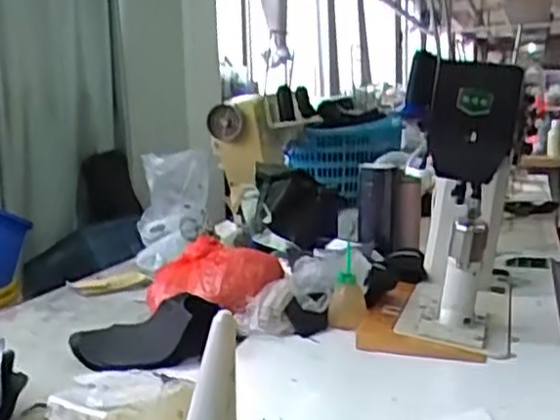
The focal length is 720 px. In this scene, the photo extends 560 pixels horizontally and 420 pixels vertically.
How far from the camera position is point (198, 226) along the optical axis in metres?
1.865

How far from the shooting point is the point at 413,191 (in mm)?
1804

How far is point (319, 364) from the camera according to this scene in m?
1.092

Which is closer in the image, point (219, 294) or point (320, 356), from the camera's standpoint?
point (320, 356)

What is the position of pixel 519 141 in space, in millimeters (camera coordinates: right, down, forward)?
(362, -104, 1100)

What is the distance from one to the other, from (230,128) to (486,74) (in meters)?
1.146

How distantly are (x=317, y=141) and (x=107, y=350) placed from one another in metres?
1.412

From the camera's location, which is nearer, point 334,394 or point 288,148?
point 334,394

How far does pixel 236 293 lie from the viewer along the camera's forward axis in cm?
128.0

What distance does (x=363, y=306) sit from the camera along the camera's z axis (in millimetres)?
1219

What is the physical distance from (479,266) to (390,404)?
0.254 metres

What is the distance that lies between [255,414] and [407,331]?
0.885ft

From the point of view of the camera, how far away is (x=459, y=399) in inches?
43.41

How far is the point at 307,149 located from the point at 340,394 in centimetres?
143.8

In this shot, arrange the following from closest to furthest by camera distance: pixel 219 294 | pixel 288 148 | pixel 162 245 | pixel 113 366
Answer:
pixel 113 366 → pixel 219 294 → pixel 162 245 → pixel 288 148

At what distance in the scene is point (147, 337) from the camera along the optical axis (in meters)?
1.135

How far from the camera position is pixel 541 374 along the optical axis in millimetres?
1099

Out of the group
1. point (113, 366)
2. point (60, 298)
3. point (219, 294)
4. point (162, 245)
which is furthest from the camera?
point (162, 245)

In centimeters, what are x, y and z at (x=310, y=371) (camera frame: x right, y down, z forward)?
(4.6, 24.5, 109.5)

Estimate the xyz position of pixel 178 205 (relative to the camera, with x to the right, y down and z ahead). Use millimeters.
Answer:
(-260, -11, 1842)

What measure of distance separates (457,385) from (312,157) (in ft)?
4.996

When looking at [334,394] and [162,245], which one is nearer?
[334,394]

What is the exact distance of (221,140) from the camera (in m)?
2.117
